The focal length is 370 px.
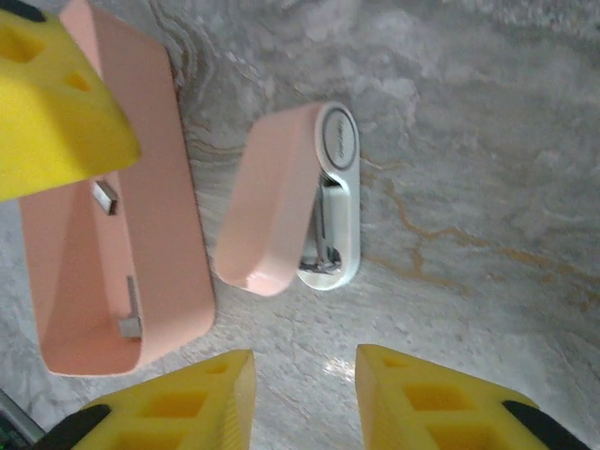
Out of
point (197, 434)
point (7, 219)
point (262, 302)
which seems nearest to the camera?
point (197, 434)

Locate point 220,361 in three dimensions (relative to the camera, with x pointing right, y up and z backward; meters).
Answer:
(-0.018, -0.031, -0.083)

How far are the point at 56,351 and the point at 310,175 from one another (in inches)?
8.38

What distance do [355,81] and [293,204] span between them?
0.190ft

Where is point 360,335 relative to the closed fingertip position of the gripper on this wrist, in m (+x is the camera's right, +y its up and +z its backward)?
(0.021, -0.006, -0.044)

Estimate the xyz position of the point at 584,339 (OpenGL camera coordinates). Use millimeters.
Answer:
(75, -30, -96)

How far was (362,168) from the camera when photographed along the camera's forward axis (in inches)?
5.28

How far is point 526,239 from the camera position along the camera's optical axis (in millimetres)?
103

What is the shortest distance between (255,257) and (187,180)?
0.10 meters

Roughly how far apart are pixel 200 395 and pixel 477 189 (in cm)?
9.4

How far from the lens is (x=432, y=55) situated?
0.12 meters

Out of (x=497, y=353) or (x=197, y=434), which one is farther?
(x=497, y=353)

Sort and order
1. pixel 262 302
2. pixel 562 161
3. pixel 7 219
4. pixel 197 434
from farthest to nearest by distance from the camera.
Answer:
1. pixel 7 219
2. pixel 262 302
3. pixel 562 161
4. pixel 197 434

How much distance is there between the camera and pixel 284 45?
0.505ft

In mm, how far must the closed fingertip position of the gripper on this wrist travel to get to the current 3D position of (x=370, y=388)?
22

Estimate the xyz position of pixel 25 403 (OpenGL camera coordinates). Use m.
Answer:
(-0.292, -0.189, -0.385)

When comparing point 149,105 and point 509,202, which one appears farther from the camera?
point 149,105

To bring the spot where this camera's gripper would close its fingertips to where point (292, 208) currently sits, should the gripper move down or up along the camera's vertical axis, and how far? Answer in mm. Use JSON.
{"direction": "up", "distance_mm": 40}

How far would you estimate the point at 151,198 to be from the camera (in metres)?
0.17

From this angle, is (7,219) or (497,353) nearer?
(497,353)

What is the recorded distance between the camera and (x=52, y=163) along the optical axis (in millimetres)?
91

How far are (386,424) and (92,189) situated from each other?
267 millimetres

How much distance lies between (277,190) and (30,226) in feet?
0.69

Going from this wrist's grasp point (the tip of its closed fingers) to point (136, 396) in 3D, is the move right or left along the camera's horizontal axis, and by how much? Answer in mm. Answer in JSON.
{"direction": "left", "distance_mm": 32}

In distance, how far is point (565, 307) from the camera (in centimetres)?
9.8

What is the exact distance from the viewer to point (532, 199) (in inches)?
4.02

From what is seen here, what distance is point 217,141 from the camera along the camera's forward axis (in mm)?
182
